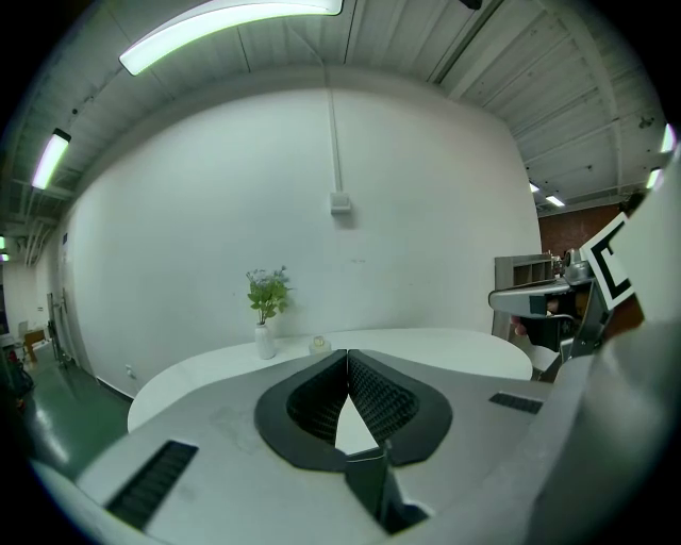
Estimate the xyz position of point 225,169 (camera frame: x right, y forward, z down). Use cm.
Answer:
(-58.8, 61.7, -51.9)

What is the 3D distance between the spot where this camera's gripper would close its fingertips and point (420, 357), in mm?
438

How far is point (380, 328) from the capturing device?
2.341 ft

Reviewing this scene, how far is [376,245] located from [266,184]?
57.7 cm

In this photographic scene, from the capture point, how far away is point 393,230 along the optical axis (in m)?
0.712

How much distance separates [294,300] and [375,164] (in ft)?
2.463

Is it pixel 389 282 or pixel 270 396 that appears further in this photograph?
pixel 389 282

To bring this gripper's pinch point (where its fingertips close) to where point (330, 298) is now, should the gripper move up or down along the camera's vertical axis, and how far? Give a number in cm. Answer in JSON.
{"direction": "down", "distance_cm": 5.7}

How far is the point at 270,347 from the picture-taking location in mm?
496

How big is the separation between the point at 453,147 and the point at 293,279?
1.236 meters

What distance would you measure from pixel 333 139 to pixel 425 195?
54.1 centimetres

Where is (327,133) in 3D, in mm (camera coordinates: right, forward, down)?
(-78, 665, -711)

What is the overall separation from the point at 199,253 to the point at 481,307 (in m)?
1.554

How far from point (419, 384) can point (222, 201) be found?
912 millimetres

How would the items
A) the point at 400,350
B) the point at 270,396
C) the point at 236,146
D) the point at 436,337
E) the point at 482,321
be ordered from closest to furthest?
the point at 270,396, the point at 400,350, the point at 436,337, the point at 236,146, the point at 482,321

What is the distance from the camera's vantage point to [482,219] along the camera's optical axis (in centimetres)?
77.0

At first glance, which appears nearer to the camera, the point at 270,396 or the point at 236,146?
the point at 270,396

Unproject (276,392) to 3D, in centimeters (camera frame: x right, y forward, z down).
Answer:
(-2.9, 5.7, 5.2)

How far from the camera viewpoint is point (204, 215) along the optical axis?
61.4cm

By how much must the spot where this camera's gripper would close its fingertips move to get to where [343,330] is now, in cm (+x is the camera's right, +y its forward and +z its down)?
(-0.5, 58.6, 20.4)

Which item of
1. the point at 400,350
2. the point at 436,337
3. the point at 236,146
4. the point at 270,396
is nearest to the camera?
the point at 270,396

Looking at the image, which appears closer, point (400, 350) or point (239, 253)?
point (400, 350)

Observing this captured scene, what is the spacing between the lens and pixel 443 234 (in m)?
0.740

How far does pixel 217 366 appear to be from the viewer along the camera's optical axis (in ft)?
1.367

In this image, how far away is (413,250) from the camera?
72.4 cm

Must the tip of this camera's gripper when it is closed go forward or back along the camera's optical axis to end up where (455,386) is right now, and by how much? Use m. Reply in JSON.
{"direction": "back", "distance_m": 0.056}

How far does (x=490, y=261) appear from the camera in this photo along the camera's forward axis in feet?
2.563
